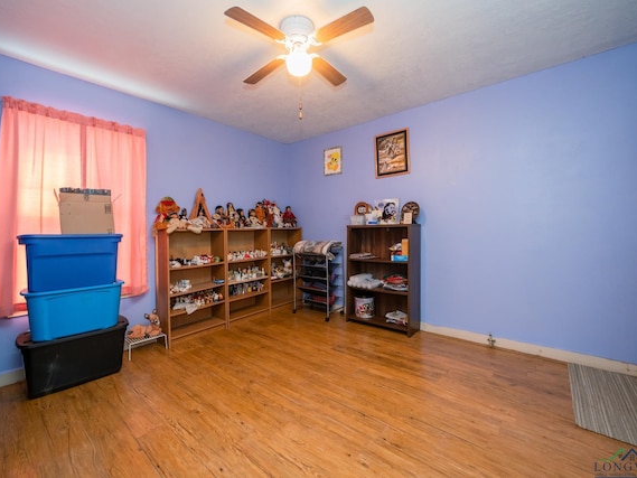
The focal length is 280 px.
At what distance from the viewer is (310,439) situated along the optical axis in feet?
5.35

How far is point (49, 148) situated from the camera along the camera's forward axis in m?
2.33

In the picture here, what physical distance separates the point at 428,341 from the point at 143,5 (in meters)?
3.63

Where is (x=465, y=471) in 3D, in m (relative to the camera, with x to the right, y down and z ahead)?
(0.72, 1.16, 1.41)

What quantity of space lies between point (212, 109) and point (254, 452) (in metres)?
3.32

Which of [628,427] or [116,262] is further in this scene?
[116,262]

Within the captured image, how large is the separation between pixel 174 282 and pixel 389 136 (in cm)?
313

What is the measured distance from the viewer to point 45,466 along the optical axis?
1.42 metres

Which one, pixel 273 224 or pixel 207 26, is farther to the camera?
pixel 273 224

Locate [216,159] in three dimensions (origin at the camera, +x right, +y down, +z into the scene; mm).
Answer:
(-1350, -1047, 3684)

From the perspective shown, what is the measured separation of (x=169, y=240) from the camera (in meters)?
3.14

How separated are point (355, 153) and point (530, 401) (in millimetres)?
3138

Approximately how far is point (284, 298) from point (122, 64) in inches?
133

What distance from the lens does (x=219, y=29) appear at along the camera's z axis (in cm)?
195

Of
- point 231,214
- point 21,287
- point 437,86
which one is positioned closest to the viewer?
point 21,287

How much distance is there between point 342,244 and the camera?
402cm

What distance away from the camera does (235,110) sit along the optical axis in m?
3.30

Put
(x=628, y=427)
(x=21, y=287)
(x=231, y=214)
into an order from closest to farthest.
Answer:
(x=628, y=427) < (x=21, y=287) < (x=231, y=214)

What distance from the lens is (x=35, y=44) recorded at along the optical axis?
80.8 inches

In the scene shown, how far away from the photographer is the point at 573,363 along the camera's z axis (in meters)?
2.49

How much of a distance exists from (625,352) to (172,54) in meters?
4.32

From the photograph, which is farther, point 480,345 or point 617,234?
point 480,345

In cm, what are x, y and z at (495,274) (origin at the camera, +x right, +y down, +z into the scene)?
(178, 36, 289)
